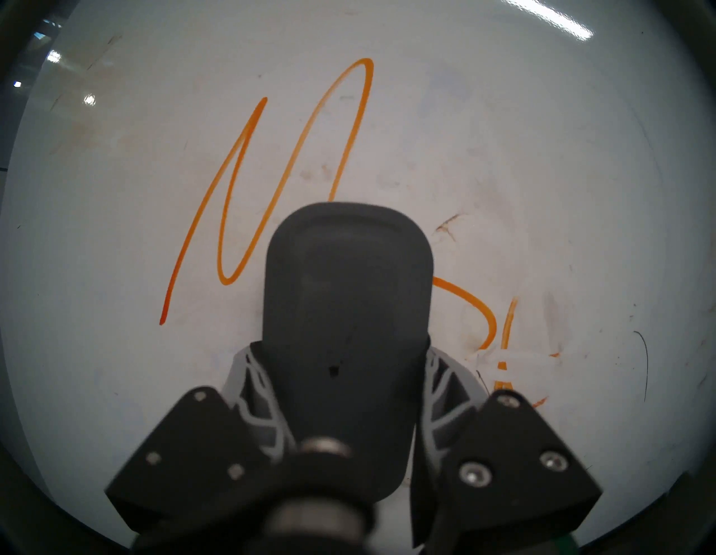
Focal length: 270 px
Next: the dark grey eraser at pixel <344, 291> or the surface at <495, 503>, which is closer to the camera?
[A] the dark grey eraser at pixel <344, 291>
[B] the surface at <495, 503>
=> B
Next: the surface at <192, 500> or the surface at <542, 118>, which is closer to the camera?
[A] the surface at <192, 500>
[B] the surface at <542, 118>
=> A
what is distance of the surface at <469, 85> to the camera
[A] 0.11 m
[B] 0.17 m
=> A
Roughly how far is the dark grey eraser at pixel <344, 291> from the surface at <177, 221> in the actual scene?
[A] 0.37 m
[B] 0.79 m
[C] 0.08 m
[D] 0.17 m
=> C
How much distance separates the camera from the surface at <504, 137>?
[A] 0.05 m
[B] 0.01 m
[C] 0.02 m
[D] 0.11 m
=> D
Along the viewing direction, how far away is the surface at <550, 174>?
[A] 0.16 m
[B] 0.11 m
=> B
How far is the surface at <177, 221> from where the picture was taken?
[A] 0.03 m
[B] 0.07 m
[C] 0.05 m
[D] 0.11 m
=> D
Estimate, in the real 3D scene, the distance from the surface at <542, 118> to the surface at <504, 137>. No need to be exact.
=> 0.02 m.
